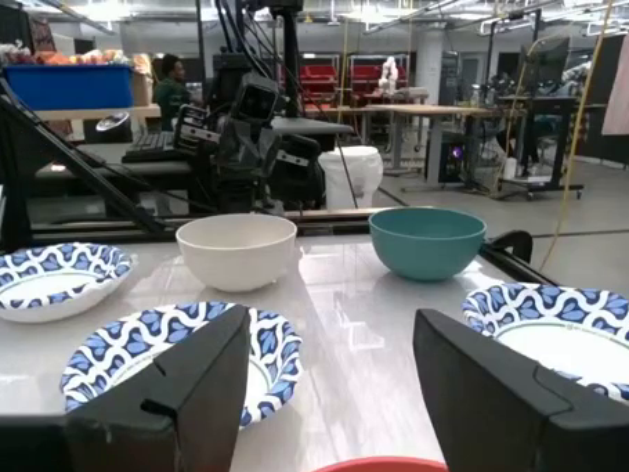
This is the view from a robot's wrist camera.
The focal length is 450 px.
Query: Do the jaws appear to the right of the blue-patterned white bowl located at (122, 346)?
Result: Yes
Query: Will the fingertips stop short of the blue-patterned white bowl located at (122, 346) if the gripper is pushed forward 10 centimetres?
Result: Yes
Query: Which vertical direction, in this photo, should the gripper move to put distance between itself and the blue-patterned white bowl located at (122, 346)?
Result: up
